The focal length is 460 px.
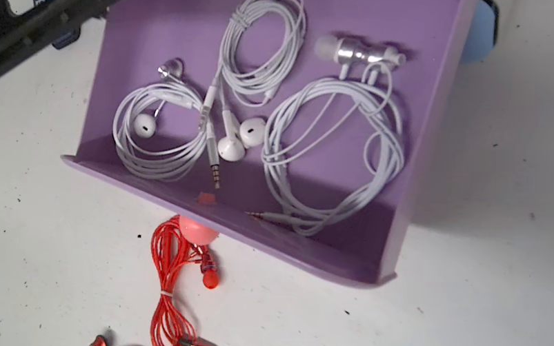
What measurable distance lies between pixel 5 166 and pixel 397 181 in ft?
1.302

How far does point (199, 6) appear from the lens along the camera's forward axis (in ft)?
0.952

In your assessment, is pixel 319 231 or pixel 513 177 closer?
pixel 319 231

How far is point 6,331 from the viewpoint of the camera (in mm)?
386

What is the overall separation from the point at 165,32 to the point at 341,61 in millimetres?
114

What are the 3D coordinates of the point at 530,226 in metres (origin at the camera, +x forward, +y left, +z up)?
(0.285, -0.127, -0.027)

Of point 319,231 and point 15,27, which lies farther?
point 319,231

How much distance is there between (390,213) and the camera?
0.242m

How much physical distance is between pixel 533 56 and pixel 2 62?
285 millimetres

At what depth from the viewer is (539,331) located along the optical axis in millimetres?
271

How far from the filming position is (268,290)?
1.045ft

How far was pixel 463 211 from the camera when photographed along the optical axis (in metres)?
0.296

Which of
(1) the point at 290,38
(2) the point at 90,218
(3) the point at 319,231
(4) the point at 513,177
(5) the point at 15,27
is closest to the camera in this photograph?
(5) the point at 15,27

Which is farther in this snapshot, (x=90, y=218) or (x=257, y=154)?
(x=90, y=218)

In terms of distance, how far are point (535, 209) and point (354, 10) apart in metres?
0.137

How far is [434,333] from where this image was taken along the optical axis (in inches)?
11.15

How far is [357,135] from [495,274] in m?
0.104

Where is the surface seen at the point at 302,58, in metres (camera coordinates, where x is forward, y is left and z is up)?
(0.270, -0.011, 0.059)

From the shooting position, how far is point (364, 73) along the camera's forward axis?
0.254 m

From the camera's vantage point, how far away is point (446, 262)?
11.46 inches

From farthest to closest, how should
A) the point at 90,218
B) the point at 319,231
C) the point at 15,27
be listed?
the point at 90,218, the point at 319,231, the point at 15,27

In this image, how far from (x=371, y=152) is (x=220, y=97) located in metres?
0.093

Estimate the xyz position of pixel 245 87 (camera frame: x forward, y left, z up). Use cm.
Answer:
(27.9, 2.1, 4.7)
